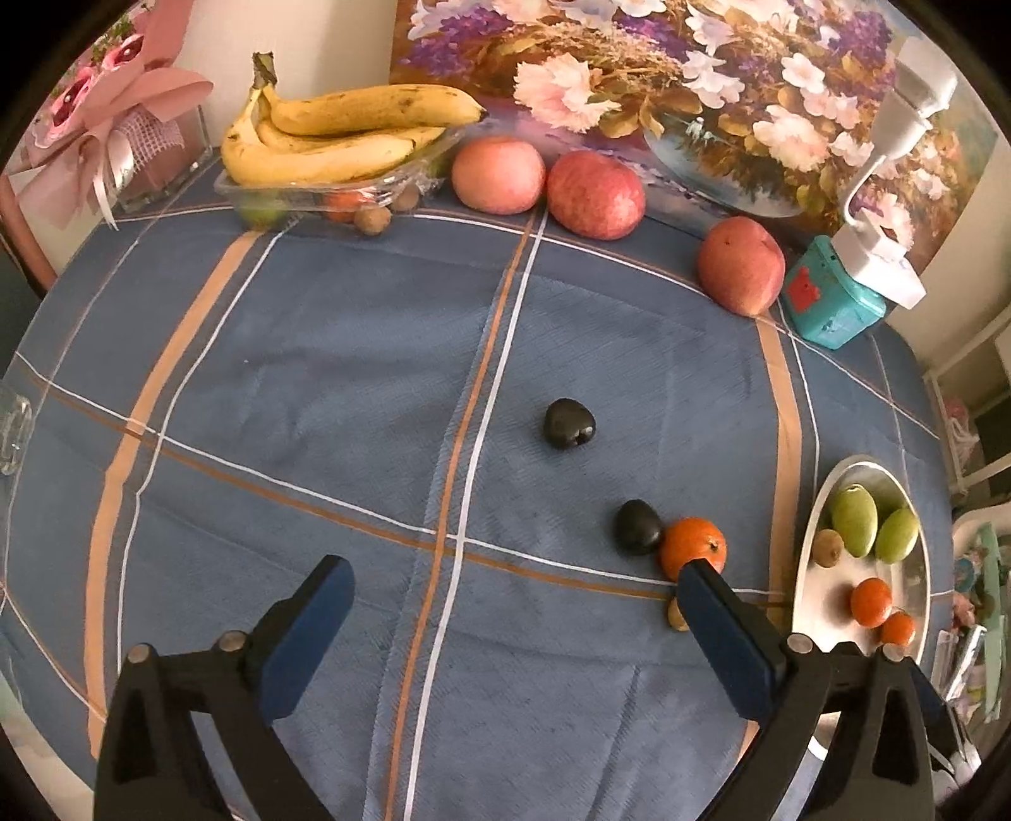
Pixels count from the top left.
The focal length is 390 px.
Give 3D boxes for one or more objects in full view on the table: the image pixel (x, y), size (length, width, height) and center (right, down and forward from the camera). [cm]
- black plum: [638, 529], [2.6, 2.1, 1.9], [6.1, 5.6, 17.2] cm

